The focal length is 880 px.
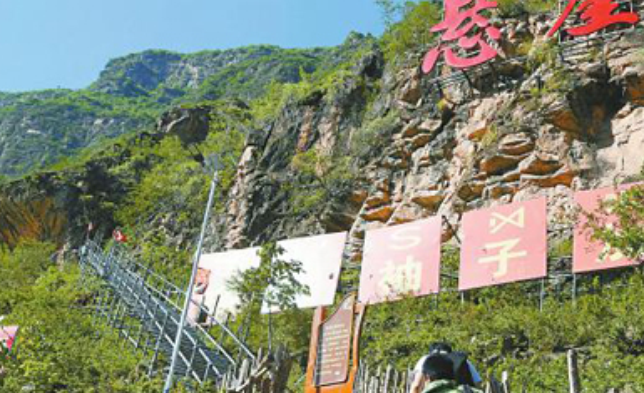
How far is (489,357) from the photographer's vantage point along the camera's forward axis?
1109cm

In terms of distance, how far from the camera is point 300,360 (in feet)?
43.1

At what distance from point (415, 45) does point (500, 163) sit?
21.5 ft

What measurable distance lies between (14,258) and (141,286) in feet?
25.3

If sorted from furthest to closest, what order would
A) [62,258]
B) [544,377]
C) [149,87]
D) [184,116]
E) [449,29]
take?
[149,87] > [184,116] > [62,258] > [449,29] > [544,377]

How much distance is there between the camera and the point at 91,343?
44.3ft

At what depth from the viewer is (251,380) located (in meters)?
6.23

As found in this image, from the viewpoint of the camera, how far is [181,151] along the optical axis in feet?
97.6

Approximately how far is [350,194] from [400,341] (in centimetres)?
701

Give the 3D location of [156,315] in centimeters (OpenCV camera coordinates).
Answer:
(-276, 198, 1515)

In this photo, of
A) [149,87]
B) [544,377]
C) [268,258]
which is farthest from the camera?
[149,87]

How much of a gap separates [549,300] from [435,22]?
11.6m

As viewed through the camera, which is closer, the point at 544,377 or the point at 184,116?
the point at 544,377

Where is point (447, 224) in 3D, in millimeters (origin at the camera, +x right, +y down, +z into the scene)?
(2296, 519, 16091)

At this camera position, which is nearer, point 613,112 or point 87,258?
point 613,112

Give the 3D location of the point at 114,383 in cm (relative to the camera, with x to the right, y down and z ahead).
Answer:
(-243, 220, 1070)

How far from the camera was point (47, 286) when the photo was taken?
729 inches

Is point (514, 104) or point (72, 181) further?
point (72, 181)

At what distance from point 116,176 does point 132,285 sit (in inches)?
450

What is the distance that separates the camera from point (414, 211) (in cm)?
1755

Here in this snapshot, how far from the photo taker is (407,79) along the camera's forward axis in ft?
68.8

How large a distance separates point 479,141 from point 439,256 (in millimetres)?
4433

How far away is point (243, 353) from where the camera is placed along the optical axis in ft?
39.6
